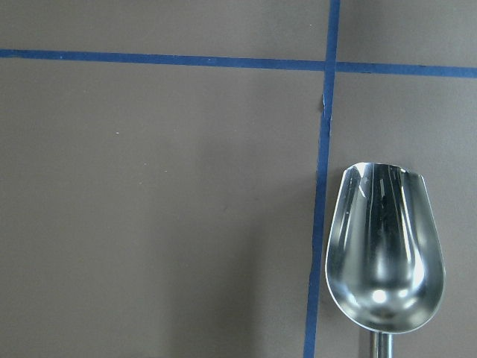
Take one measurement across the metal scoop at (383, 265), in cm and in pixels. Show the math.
Real span ≈ 15.0 cm
Edges: (362, 162), (397, 332)
Apparent span = sqrt((397 - 362)^2 + (332 - 162)^2) = 174 px
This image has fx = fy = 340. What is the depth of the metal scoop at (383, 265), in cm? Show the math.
Distance from the camera = focal length * real span / apparent span = 340 * 15.0 / 174 = 29.3 cm
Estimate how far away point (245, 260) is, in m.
0.342
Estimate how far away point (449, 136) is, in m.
0.331
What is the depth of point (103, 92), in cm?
36.7
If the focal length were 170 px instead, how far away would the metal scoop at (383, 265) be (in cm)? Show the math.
Distance from the camera = focal length * real span / apparent span = 170 * 15.0 / 174 = 14.7 cm
